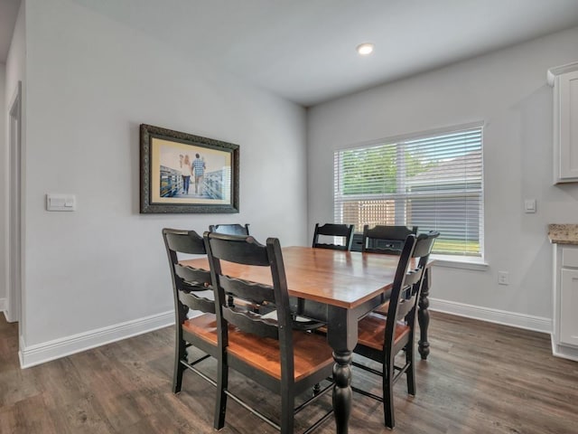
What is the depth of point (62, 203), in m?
2.211
